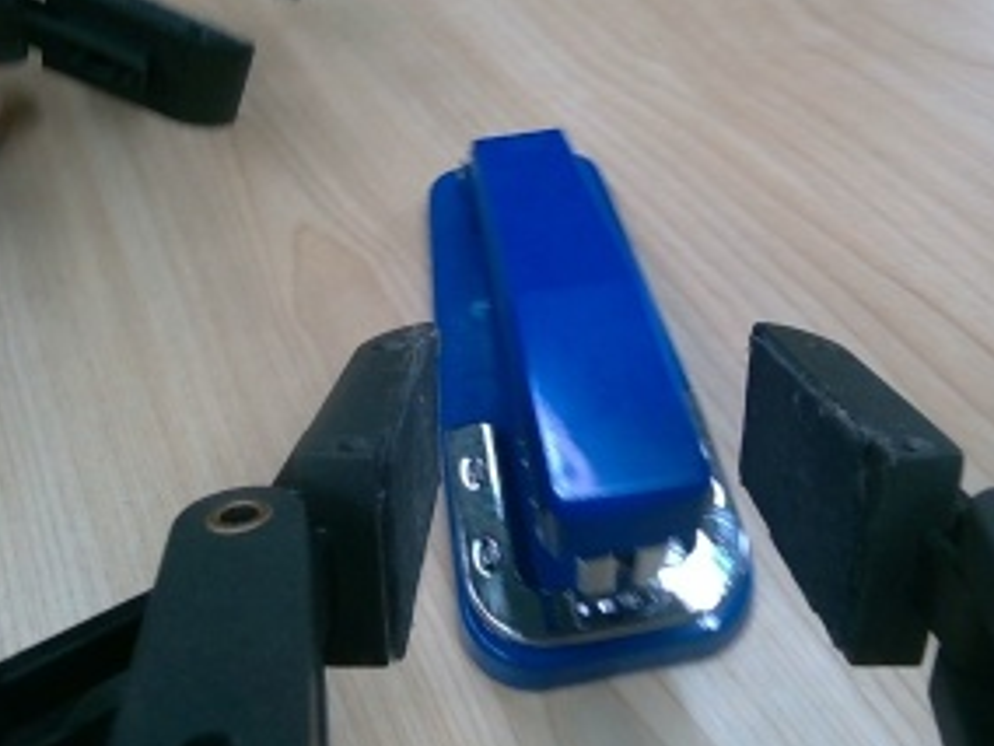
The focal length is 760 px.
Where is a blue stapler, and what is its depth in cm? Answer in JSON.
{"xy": [600, 541], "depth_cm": 10.6}
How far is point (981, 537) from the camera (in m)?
0.07
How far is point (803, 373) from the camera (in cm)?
8.5
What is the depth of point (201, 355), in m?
0.19
